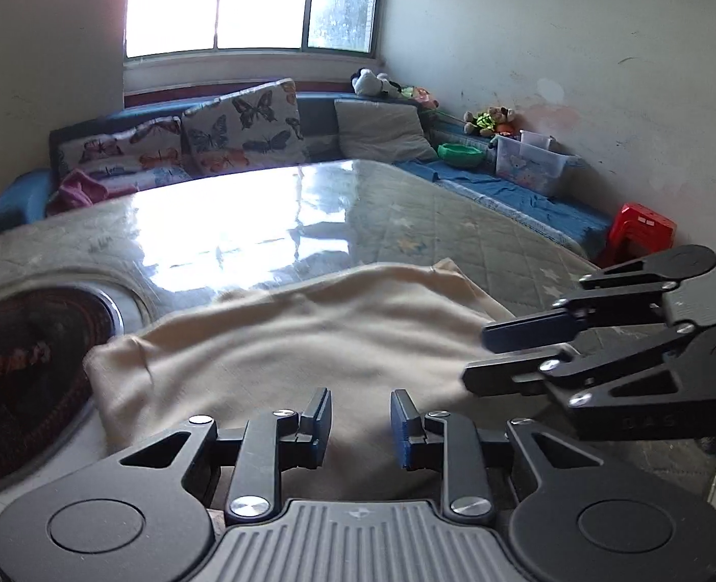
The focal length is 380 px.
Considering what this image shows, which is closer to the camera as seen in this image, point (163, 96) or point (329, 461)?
point (329, 461)

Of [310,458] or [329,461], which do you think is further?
[329,461]

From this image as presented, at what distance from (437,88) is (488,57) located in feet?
1.670

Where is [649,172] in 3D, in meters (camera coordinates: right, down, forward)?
(1.482, -0.626, 1.441)

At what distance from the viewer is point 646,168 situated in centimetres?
144.8

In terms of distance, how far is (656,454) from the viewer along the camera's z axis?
0.559ft

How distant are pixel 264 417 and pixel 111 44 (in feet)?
6.688

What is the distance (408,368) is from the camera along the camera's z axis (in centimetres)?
20.2

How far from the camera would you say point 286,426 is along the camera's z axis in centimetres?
10.4

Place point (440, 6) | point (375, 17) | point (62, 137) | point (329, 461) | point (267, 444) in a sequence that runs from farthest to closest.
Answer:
point (375, 17), point (440, 6), point (62, 137), point (329, 461), point (267, 444)

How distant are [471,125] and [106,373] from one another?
2370 mm

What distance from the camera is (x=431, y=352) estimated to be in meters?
0.217

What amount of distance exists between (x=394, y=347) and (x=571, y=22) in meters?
2.321

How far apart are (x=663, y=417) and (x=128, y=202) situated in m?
0.585

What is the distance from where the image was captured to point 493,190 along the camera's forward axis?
1.727 m

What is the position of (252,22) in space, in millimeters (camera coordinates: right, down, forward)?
(-767, -1967, 2174)

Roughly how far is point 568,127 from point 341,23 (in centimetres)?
198.4

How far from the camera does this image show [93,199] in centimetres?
113.7

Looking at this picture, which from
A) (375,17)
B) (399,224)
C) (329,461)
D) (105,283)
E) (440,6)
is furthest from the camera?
(375,17)

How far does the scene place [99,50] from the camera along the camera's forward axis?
121.2 cm

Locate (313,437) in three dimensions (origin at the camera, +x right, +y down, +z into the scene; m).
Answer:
(-0.013, 0.044, 0.108)

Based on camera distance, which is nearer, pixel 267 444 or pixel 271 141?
pixel 267 444

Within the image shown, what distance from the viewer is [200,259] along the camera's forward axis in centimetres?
33.2
